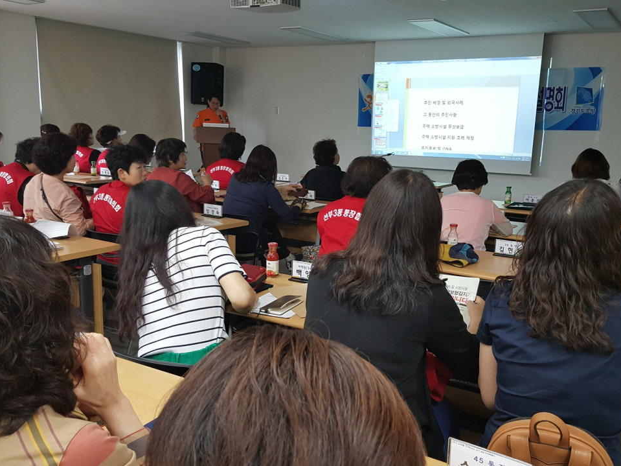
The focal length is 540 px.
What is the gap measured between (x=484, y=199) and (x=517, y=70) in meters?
4.48

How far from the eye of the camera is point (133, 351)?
314 centimetres

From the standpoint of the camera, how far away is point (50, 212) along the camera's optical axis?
146 inches

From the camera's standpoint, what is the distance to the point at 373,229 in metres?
1.63

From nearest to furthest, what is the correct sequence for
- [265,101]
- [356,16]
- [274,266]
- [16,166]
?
[274,266] < [16,166] < [356,16] < [265,101]

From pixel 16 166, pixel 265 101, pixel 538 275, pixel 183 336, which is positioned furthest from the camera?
pixel 265 101

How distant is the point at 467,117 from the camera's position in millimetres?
7584

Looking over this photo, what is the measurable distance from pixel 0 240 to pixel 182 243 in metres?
1.16

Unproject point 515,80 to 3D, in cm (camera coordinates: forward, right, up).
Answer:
(716, 278, 206)

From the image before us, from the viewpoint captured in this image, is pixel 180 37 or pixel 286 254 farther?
pixel 180 37

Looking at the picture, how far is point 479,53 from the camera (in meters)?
7.39

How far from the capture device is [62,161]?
12.0 feet

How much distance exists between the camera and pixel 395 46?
26.2ft

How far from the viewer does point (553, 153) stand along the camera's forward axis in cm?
729

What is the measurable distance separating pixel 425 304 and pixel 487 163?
258 inches

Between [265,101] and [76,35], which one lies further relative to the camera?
[265,101]

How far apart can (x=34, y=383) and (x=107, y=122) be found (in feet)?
26.5

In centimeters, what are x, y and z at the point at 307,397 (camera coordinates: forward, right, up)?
(45, 0, -14)

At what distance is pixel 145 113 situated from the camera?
8.88m

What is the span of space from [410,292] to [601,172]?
11.3 ft

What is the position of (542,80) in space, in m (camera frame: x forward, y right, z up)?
(7.17, 3.15, 2.06)

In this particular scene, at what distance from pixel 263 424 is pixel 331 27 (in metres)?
7.25

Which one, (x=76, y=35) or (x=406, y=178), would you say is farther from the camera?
(x=76, y=35)
